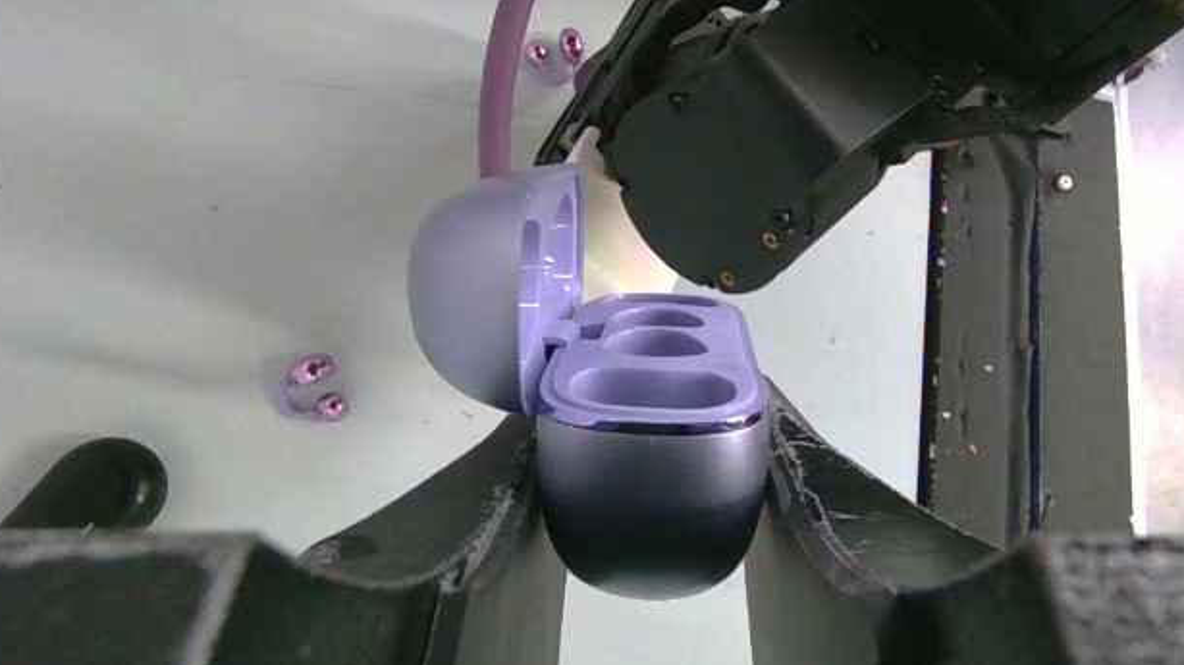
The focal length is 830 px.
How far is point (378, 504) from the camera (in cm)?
34.0
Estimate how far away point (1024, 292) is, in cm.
45.6
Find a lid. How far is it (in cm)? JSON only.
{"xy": [498, 247], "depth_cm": 9.1}
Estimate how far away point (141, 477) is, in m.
0.306
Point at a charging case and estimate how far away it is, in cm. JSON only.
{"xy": [627, 369], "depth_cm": 9.9}
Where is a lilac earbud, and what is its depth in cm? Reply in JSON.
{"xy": [309, 369], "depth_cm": 34.0}
